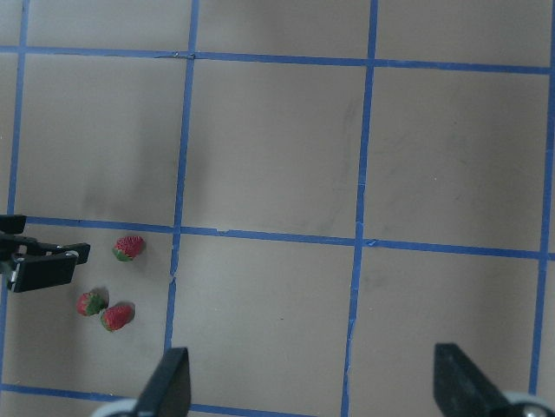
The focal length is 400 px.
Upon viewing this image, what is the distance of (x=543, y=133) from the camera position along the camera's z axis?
0.52 m

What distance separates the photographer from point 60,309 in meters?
0.55

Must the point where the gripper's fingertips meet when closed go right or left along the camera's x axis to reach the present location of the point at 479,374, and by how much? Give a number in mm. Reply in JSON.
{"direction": "right", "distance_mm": 49}

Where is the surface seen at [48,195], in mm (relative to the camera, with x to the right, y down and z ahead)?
(-318, -21, 555)

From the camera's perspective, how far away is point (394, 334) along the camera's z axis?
526mm

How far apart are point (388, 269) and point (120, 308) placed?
357 mm

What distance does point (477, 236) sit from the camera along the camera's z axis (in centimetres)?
52.1

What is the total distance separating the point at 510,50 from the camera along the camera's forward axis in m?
0.52

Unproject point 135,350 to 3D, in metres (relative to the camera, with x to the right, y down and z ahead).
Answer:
(-0.194, 0.190, 0.546)

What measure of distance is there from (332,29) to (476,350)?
0.46 m

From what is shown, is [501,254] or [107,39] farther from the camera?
[107,39]

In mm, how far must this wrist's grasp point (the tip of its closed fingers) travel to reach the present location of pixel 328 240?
376

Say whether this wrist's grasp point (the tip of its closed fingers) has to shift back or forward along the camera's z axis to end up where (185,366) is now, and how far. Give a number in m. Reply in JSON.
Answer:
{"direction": "back", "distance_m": 0.021}

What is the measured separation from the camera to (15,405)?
1.820 feet

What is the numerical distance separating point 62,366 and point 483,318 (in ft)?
1.87

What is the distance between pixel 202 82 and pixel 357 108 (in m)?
0.21

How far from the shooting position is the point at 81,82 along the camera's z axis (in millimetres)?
554

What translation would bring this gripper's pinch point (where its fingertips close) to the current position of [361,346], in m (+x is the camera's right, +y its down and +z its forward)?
(0.096, 0.121, 0.368)

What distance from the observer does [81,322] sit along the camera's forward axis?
0.55 metres

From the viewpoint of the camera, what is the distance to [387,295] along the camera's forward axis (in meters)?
0.53

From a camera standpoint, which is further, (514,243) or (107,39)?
(107,39)

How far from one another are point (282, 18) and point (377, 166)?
0.771ft

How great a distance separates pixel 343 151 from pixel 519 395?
1.273 ft

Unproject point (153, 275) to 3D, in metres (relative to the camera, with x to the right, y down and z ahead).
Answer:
(-0.170, 0.089, 0.546)
